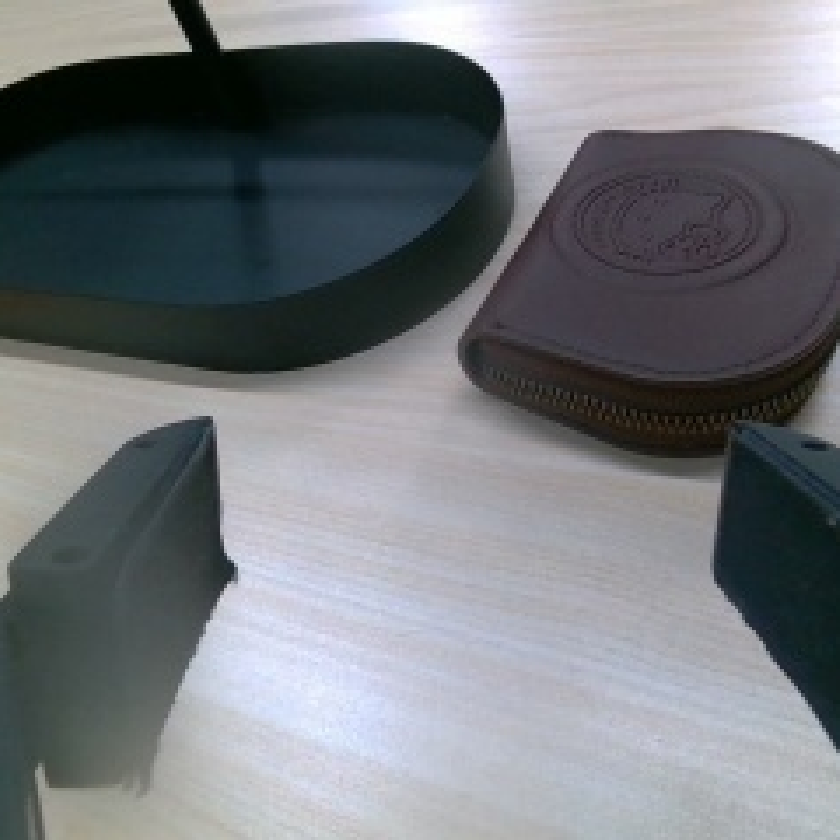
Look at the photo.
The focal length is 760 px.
required jaw opening for the pouch: 3.2 inches
the pouch depth (from camera): 7.4 inches
